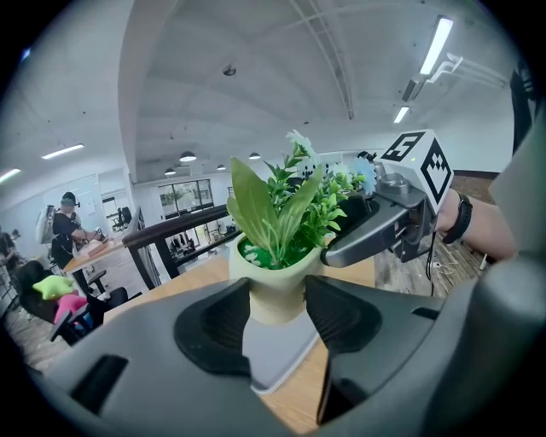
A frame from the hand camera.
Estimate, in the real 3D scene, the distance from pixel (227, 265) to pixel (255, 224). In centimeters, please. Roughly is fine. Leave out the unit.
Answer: 64
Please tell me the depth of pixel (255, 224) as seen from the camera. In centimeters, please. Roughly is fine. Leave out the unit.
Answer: 10
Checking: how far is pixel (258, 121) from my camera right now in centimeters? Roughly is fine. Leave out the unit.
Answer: 434
